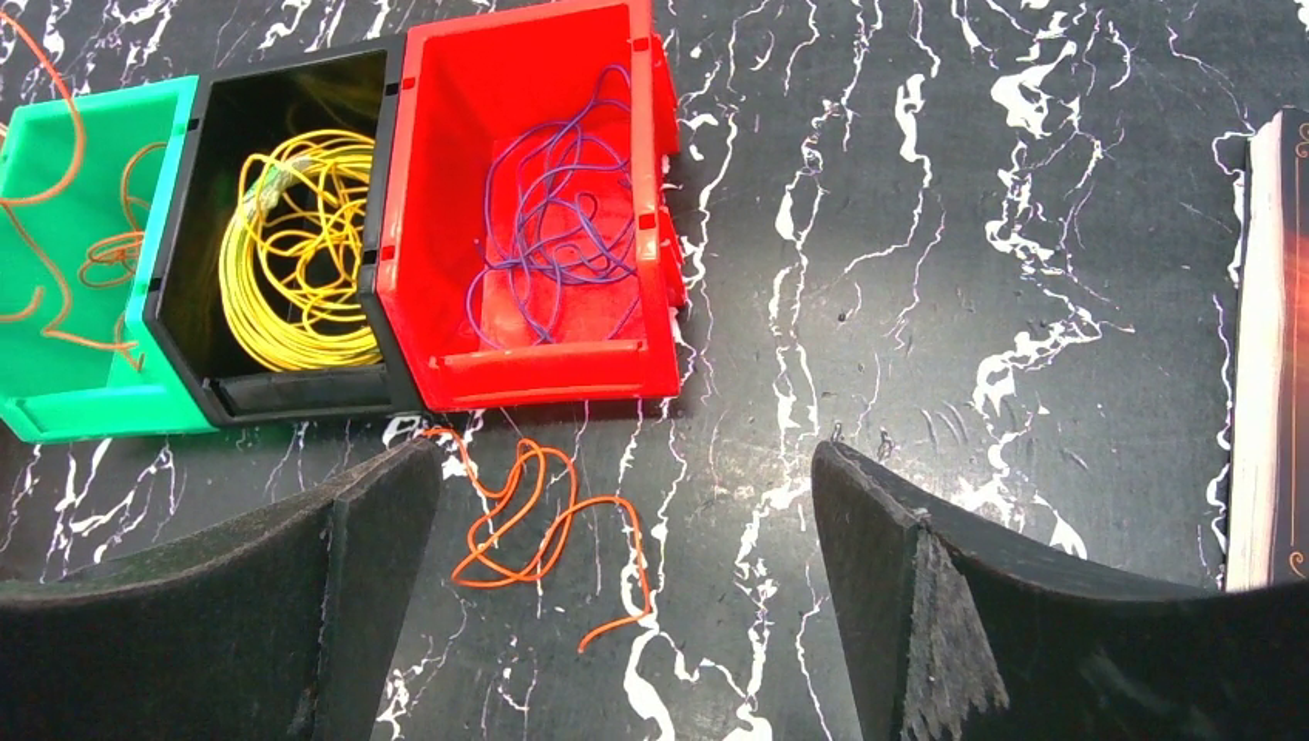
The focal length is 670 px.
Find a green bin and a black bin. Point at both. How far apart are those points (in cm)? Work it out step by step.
Green bin: pixel (74, 392), depth ≈ 34.3 cm
Black bin: pixel (275, 99), depth ≈ 35.1 cm
Gap across the image ≈ 18.5 cm
Depth gap = 35.1 − 34.3 = 0.8 cm
Straight-line distance = √(gap across the image² + depth gap²) = √(18.5² + 0.8²) = 18.5 cm
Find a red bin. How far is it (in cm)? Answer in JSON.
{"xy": [507, 70], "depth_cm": 33.5}
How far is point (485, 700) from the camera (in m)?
0.30
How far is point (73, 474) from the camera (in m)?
0.39
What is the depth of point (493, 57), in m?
0.33
